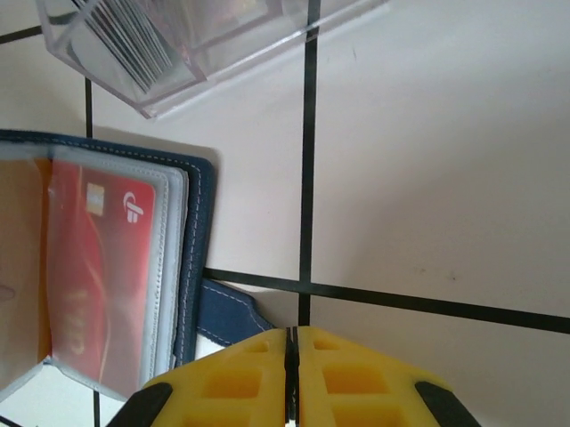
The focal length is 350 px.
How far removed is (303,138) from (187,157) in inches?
1.62

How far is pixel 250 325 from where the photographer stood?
4.64 inches

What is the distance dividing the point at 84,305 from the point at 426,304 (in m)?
0.13

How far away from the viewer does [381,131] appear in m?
0.10

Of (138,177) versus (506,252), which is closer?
(506,252)

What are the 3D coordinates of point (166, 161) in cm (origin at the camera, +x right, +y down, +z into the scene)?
(-4.1, -1.9, 12.2)

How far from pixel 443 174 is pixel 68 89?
15.4 centimetres

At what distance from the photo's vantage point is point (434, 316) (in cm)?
9.5

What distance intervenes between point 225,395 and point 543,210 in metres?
0.08

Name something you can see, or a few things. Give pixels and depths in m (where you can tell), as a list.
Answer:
- clear box (178, 53)
- stacked cards (134, 44): 0.093 m

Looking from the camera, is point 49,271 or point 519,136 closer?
point 519,136

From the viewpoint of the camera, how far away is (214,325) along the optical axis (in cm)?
12.5

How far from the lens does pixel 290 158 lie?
10.9cm

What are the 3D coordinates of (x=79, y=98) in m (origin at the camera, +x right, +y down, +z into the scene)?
(-0.087, -0.051, 0.149)

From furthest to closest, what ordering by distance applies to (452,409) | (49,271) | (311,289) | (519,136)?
(49,271) → (311,289) → (519,136) → (452,409)

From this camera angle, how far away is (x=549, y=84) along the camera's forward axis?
0.265ft

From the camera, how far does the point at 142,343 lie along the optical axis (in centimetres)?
12.9

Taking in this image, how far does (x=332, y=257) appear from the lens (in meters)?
0.11
